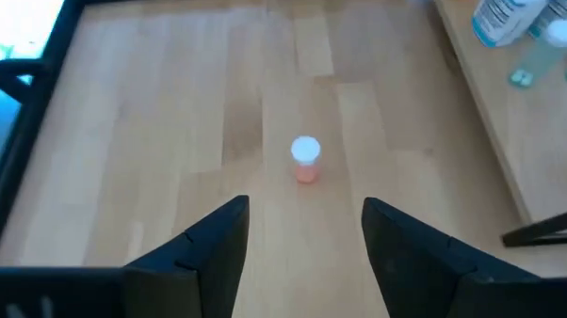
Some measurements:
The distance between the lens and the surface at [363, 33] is 16.4 inches.
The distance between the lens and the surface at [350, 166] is 13.1 inches.
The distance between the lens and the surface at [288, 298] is 11.0 inches.
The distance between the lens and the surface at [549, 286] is 1.6 inches.
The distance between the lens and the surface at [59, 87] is 16.3 inches.
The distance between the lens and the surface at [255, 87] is 15.4 inches.
